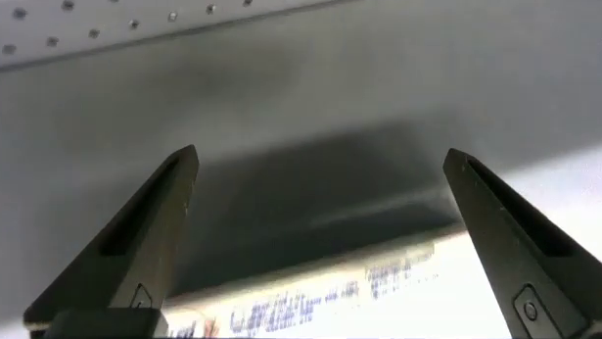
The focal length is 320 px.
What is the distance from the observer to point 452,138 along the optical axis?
0.212 metres

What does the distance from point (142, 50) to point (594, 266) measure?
248 millimetres

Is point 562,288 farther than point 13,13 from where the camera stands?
No

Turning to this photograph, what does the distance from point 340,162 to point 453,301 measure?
10.3 cm

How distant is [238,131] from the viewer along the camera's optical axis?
0.680 ft

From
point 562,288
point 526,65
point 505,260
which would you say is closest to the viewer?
point 562,288

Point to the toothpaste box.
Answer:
(358, 295)

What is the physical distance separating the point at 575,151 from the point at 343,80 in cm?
15.9

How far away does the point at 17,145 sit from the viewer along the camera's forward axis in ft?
0.657

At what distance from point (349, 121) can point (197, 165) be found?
0.374ft

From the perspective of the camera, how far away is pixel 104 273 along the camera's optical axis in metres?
0.072

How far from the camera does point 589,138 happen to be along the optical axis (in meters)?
0.217

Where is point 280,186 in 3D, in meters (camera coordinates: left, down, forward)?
(0.013, 0.011, 0.199)

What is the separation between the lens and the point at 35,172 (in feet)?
0.646

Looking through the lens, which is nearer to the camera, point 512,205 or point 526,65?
point 512,205

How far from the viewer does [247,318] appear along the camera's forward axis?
0.125m

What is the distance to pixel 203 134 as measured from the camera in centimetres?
20.6

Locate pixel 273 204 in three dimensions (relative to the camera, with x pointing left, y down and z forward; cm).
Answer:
(1.7, 2.1, 19.6)
